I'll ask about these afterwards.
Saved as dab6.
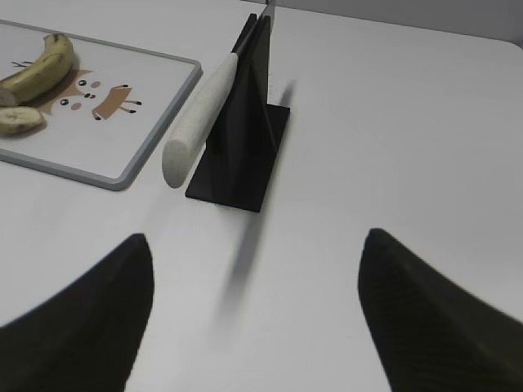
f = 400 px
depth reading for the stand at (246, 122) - 394 millimetres.
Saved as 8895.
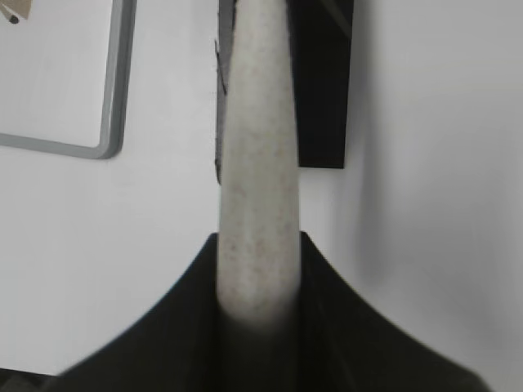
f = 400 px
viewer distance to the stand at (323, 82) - 240 millimetres.
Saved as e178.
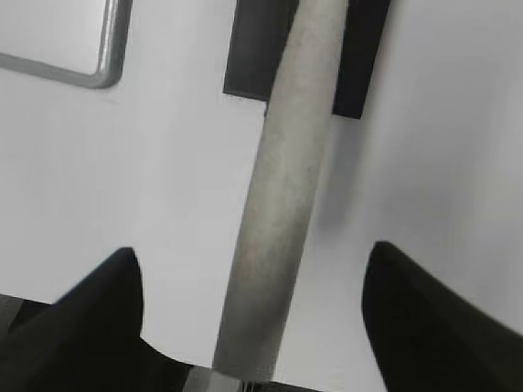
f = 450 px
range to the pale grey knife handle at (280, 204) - 121 millimetres.
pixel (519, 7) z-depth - 235 millimetres.
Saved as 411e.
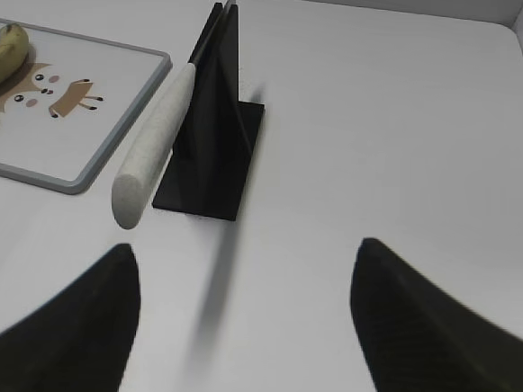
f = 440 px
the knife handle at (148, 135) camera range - 250 millimetres.
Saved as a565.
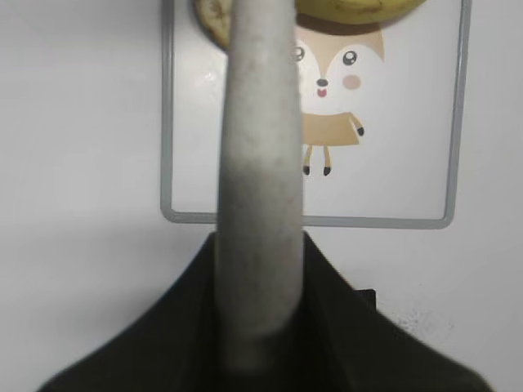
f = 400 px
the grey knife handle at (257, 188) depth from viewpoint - 84 millimetres.
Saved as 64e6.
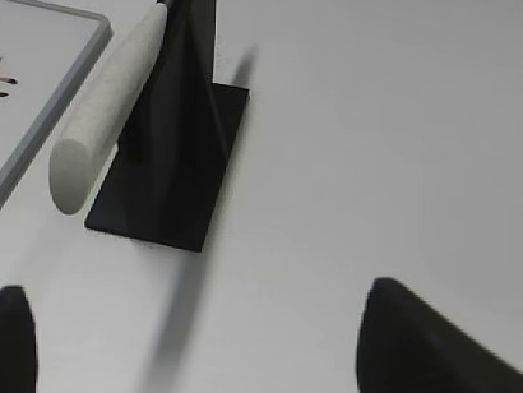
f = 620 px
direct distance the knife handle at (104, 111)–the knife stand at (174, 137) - 124 millimetres.
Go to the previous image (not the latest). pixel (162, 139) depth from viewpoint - 295 millimetres.
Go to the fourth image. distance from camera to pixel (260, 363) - 325 millimetres.
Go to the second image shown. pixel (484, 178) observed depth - 238 millimetres.
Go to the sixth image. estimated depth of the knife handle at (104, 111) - 266 millimetres.
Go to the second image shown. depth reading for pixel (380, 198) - 248 millimetres.
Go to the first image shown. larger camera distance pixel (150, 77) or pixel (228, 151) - Pixel (150, 77).
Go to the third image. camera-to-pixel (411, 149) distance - 261 millimetres.
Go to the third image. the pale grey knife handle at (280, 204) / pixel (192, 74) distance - 161 millimetres.
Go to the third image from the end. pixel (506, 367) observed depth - 68 millimetres.
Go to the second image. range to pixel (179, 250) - 270 millimetres.
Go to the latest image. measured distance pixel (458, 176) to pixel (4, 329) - 409 millimetres.
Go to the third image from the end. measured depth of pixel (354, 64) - 543 millimetres.
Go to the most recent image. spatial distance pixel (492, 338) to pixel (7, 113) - 369 millimetres.
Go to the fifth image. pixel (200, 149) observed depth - 298 millimetres.
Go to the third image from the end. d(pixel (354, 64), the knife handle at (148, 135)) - 365 millimetres.
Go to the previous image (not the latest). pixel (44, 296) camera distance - 302 millimetres.
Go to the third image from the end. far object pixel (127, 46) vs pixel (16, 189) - Pixel (127, 46).
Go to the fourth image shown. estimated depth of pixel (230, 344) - 332 millimetres.
